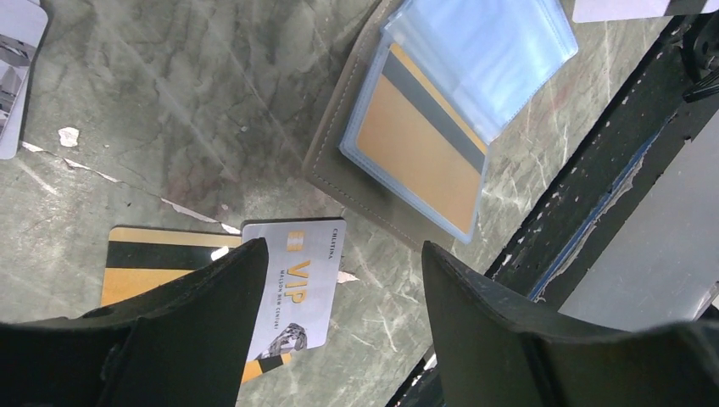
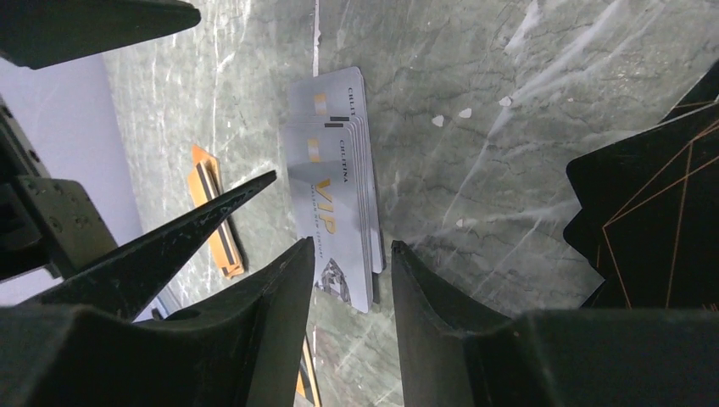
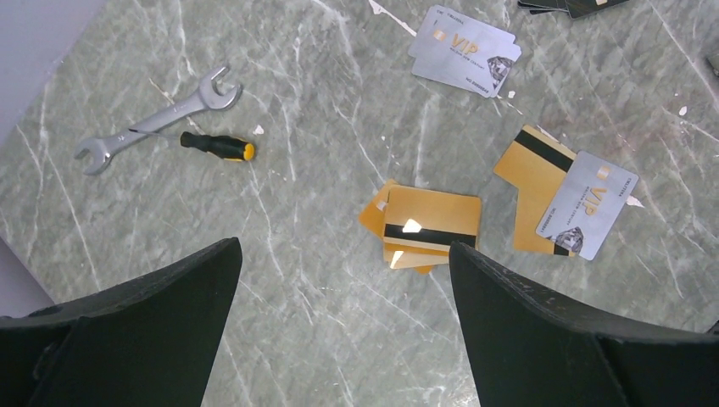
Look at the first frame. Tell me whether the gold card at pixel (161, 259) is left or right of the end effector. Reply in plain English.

Relative to the end effector, the gold card at pixel (161, 259) falls on the left.

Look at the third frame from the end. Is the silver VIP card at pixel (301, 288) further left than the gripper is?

yes

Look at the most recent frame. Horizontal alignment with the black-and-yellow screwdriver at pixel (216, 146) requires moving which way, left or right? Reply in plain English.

To bring the tool in line with the black-and-yellow screwdriver at pixel (216, 146), nudge it left.

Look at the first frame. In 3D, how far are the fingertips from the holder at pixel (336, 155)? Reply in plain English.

The holder at pixel (336, 155) is located 38 mm from the end effector's fingertips.

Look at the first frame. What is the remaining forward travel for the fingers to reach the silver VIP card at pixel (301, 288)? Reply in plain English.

In the gripper's forward direction, the gap from the tips to the silver VIP card at pixel (301, 288) measures 10 mm.

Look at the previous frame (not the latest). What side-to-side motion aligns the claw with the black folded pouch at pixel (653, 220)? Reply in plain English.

Lining my fingers up with the black folded pouch at pixel (653, 220) takes a sideways move of 67 mm to the right.

